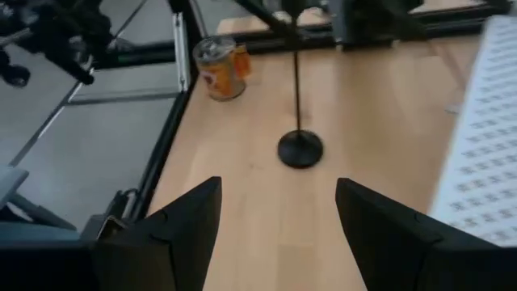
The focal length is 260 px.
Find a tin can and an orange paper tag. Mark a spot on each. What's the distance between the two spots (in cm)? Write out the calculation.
Tin can: at (214, 51), depth ~ 44.4 cm
Orange paper tag: at (241, 56), depth ~ 44.5 cm
Gap in the image plane ~ 4.6 cm
Depth gap = 44.5 - 44.4 = 0.1 cm
Straight-line distance = sqrt(gap in the image plane**2 + depth gap**2) = sqrt(4.6**2 + 0.1**2) = 4.6 cm
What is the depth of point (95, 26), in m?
0.568
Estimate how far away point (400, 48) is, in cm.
50.4
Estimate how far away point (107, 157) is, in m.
1.581
